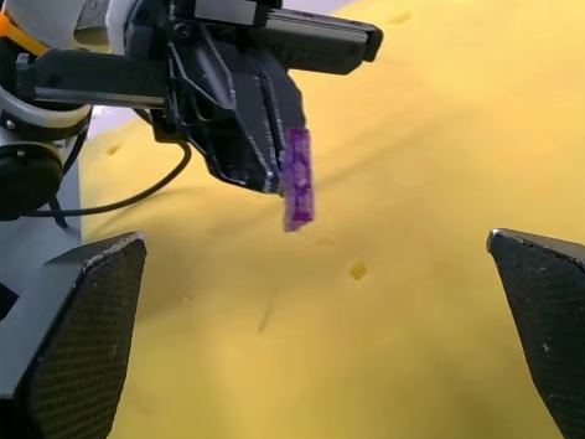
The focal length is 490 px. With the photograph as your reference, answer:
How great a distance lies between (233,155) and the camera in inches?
4.41

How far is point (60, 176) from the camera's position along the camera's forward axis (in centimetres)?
31.0

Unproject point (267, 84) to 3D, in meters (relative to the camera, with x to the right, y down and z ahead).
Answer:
(-0.007, -0.035, 0.125)

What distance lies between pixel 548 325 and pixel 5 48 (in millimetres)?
277

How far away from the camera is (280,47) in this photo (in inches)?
6.36

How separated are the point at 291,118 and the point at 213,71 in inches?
1.05

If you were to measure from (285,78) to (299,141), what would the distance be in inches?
1.27

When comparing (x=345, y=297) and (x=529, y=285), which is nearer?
(x=529, y=285)

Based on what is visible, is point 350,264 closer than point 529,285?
No

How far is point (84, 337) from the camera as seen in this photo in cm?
7.0

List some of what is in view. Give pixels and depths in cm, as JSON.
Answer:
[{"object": "purple fuse", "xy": [298, 177], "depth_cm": 9.9}]

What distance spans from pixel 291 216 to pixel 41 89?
3.76 inches

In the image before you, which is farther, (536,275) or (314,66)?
(314,66)

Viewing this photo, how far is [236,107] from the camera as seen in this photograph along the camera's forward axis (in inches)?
4.30

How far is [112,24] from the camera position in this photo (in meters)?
0.17

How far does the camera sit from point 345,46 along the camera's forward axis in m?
0.17

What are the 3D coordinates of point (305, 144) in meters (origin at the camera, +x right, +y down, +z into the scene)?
(0.003, -0.016, 0.105)

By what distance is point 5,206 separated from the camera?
0.30 metres
